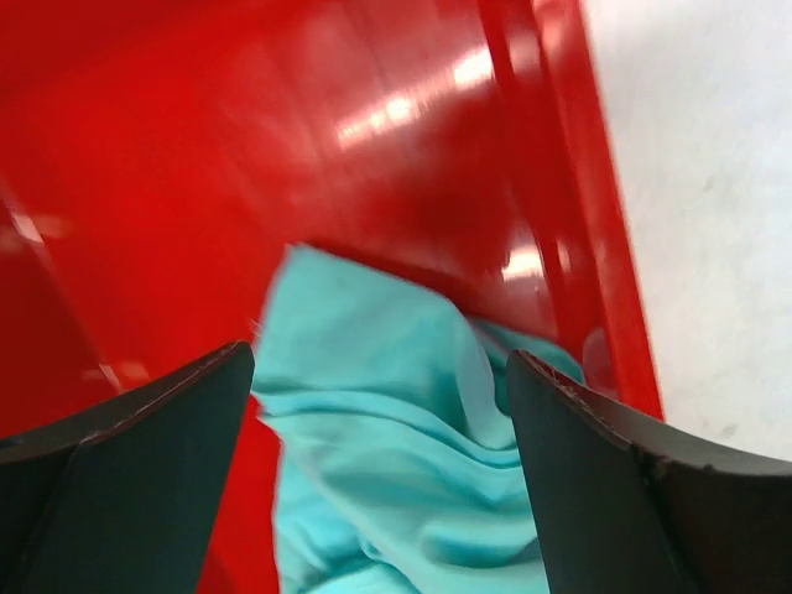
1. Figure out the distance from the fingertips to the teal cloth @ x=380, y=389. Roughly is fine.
Roughly 9 centimeters.
